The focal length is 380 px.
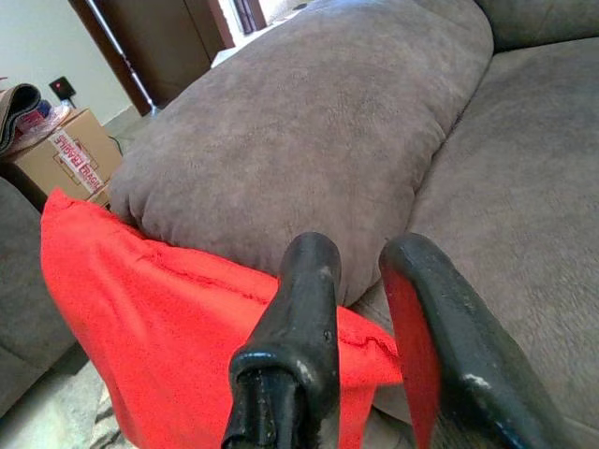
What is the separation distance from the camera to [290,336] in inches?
2.40

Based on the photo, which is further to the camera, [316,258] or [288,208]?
[288,208]

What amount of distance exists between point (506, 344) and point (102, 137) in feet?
3.65

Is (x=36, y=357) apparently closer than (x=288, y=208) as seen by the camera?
No

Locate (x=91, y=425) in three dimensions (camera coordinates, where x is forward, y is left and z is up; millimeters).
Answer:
(790, 434, -430)

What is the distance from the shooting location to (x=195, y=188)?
294 mm

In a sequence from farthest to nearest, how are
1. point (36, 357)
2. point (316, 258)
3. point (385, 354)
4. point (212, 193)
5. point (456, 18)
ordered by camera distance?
point (36, 357), point (456, 18), point (212, 193), point (385, 354), point (316, 258)

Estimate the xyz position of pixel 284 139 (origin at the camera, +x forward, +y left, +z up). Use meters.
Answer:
(0.300, 0.010, 0.064)

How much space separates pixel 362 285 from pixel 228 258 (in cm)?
10.9

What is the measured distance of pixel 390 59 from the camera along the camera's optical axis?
383mm

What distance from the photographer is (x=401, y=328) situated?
0.09 meters

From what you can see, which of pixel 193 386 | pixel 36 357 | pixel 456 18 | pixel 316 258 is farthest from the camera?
pixel 36 357

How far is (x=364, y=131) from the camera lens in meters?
0.32

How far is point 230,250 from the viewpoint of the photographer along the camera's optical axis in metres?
0.28

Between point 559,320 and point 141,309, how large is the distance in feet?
0.97

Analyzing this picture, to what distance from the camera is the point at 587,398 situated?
0.25 meters

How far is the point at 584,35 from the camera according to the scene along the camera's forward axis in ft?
1.65

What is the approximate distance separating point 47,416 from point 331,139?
0.93 m

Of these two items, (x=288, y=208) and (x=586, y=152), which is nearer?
(x=288, y=208)

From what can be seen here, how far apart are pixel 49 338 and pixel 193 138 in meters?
0.73

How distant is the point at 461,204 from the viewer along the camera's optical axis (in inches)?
13.47

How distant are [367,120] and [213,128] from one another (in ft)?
0.43

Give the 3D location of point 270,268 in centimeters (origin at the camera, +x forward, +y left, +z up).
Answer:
(27.7, 2.0, -3.5)
